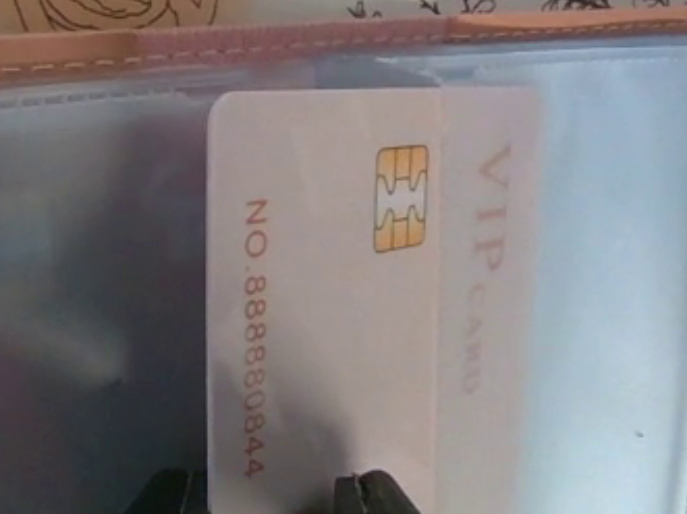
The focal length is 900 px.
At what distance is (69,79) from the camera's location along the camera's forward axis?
87 millimetres

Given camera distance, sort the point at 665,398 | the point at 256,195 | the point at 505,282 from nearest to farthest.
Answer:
the point at 256,195, the point at 505,282, the point at 665,398

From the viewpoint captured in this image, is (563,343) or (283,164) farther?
(563,343)

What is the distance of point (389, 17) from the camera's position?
0.356 ft

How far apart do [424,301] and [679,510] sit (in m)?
0.07

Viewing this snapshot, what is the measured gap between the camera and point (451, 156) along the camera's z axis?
10.2 cm

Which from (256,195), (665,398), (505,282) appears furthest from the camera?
(665,398)

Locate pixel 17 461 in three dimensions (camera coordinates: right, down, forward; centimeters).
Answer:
(-3.3, 2.1, 9.1)

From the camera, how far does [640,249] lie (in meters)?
0.13

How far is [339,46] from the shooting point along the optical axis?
10.2 centimetres

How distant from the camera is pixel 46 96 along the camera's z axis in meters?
0.09

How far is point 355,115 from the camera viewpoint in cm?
9.2

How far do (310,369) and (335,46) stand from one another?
0.04 m

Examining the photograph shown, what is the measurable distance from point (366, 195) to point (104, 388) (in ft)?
0.11

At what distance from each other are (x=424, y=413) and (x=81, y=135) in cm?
5.0

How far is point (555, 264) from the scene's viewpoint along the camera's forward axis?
12.0 centimetres

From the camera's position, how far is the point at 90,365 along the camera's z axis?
0.09 metres

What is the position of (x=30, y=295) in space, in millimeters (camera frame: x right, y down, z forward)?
(-31, 4, 88)

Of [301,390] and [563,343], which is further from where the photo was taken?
[563,343]

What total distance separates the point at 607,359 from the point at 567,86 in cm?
4.0

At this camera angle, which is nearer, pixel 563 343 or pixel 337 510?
pixel 337 510

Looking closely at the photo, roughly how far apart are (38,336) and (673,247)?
92 mm

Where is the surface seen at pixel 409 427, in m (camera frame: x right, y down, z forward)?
(0.007, 0.019, 0.105)
